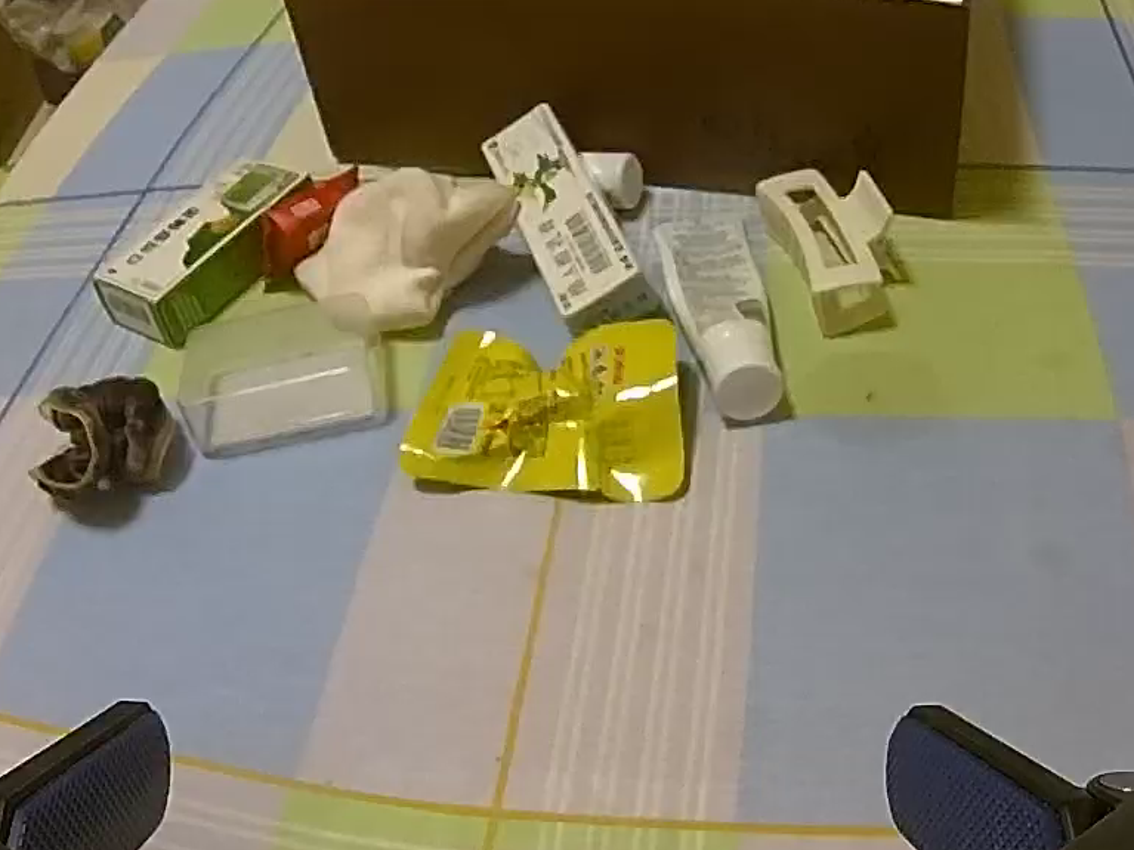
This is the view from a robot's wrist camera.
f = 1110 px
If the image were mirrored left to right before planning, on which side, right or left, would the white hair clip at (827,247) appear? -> left
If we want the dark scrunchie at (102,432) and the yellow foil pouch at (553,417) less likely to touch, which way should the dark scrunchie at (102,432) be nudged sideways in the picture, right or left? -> left
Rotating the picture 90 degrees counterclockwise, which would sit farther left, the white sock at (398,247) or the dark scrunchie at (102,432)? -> the white sock
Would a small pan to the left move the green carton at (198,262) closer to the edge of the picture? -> no
